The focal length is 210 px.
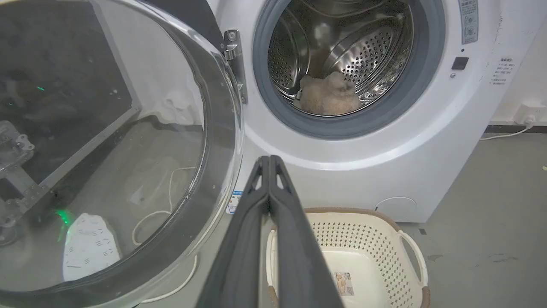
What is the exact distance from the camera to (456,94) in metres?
0.40

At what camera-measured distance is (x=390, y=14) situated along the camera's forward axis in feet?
1.98

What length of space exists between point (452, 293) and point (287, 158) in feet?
1.72

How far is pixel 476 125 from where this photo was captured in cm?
40.7

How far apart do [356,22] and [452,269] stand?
2.509 feet

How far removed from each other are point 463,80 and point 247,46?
0.41 m

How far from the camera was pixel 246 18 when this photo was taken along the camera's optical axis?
361 millimetres

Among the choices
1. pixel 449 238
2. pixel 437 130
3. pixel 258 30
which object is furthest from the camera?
pixel 449 238

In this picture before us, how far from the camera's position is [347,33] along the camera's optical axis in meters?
0.68

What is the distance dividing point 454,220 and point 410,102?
49.1cm

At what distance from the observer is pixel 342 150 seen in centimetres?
50.1

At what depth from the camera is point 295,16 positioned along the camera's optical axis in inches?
26.22

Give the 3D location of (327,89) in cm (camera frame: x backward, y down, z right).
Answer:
(-60.3, -17.0, 16.0)

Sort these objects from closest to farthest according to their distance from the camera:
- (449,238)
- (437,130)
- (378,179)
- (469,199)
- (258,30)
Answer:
(258,30), (437,130), (378,179), (449,238), (469,199)

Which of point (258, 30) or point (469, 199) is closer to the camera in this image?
point (258, 30)

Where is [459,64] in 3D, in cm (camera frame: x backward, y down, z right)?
(-36.3, -15.2, 33.9)

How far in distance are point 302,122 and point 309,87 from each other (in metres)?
0.26

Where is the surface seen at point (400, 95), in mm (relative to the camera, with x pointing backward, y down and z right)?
(-427, -110, 265)

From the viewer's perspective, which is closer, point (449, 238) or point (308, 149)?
point (308, 149)

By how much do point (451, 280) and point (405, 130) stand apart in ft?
1.37

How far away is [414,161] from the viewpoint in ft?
1.56

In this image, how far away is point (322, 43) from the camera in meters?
0.71

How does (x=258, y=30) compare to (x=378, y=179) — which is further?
(x=378, y=179)
